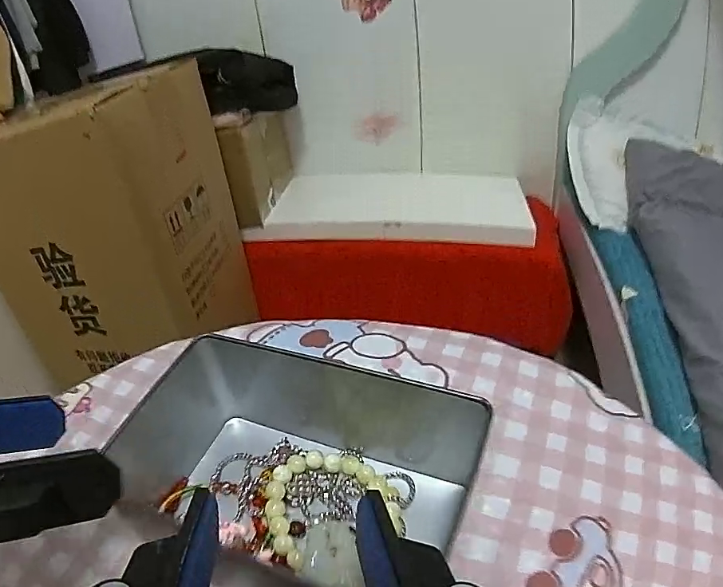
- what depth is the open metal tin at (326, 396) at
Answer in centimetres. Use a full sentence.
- The camera sees the open metal tin at (326, 396) at a depth of 22.3 cm.
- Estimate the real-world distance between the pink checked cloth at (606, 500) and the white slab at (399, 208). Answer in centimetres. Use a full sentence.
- Taking depth into account, the pink checked cloth at (606, 500) and the white slab at (399, 208) are 99.3 cm apart.
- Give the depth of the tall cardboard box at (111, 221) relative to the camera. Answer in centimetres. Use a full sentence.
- The tall cardboard box at (111, 221) has a depth from the camera of 70.3 cm.
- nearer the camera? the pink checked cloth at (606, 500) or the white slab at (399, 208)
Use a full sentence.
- Between the pink checked cloth at (606, 500) and the white slab at (399, 208), the one more in the foreground is the pink checked cloth.
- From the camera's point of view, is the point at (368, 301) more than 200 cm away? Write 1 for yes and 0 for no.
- 0
